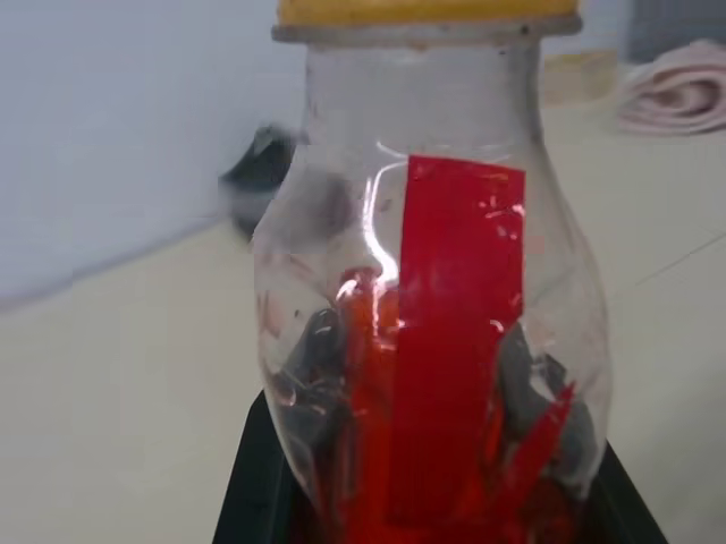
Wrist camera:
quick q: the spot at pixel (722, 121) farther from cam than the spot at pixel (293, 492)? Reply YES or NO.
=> YES.
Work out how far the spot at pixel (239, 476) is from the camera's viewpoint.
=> 65mm.
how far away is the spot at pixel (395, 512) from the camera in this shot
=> 68mm.
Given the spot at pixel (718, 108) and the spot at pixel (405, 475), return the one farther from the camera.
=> The spot at pixel (718, 108).
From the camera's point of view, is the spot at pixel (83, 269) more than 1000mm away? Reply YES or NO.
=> NO.
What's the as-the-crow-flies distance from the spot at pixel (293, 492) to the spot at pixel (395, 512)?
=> 16mm.
